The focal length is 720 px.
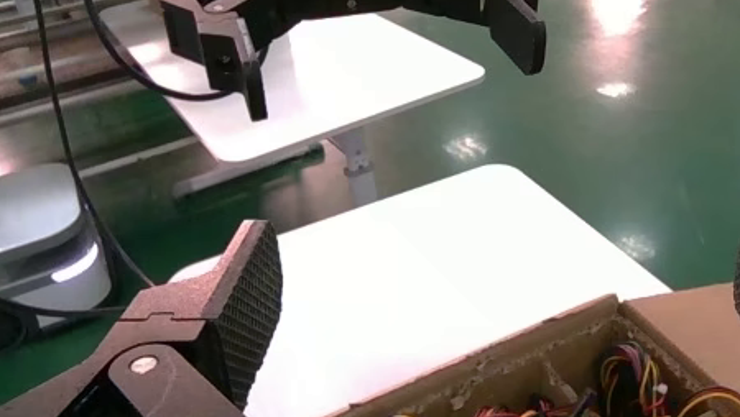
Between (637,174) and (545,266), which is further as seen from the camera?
(637,174)

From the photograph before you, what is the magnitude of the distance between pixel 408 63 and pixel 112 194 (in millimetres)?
1325

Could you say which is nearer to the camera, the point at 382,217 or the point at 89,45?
the point at 382,217

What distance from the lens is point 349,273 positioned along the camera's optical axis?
3.260ft

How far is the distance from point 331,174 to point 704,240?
119.8 centimetres

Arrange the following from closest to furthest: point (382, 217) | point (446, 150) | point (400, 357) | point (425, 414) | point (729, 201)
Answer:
point (425, 414) < point (400, 357) < point (382, 217) < point (729, 201) < point (446, 150)

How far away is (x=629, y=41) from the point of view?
9.925ft

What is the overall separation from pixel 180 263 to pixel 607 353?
5.788 feet

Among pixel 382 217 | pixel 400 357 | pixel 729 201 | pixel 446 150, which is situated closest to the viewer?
pixel 400 357

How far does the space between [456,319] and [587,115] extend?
184.7 cm

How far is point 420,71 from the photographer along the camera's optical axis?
5.047ft

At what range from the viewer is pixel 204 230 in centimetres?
224.5

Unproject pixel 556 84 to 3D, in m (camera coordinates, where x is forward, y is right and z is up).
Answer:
(2.767, 0.742, 0.491)

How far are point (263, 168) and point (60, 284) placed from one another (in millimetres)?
853

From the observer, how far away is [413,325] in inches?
34.91

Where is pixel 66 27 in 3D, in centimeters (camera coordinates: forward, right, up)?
(252.0, -100.0, 60.7)

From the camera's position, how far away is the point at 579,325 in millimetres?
496

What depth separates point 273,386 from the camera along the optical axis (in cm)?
83.1

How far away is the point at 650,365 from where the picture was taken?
0.45 metres

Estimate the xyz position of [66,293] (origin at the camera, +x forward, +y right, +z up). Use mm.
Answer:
(1866, -737, -209)

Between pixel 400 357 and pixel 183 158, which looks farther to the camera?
pixel 183 158

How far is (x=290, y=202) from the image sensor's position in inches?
91.24

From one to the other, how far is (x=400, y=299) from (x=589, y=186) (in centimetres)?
139.8
